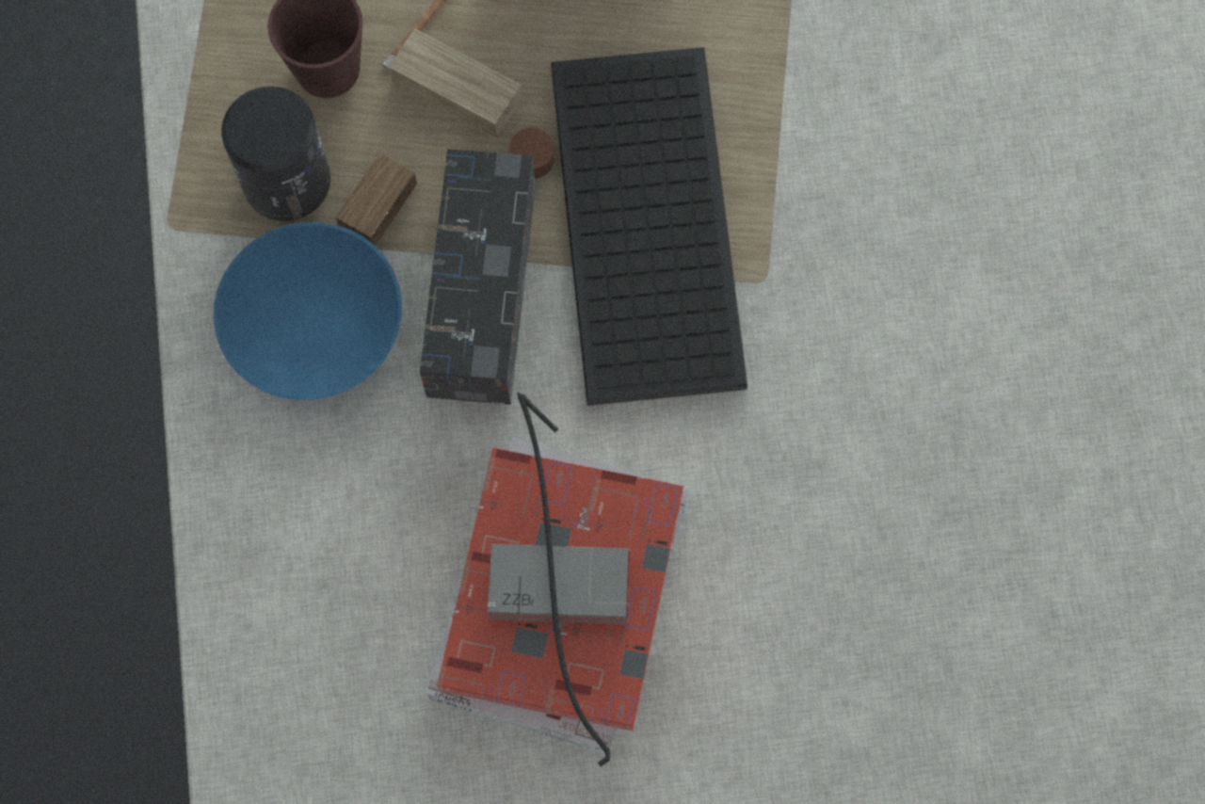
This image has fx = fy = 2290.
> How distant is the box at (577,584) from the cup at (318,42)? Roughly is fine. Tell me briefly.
I get 2 ft.
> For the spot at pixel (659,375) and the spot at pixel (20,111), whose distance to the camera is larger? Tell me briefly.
That would be the spot at pixel (20,111).
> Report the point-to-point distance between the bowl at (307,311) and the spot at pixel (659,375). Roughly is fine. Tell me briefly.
Estimated: 1 ft.
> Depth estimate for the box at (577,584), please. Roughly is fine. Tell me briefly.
Around 6 ft.
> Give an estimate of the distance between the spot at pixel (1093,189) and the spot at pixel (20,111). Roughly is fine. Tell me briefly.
Roughly 5 ft in a straight line.
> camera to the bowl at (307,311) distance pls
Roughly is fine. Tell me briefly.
The depth is 6 ft.
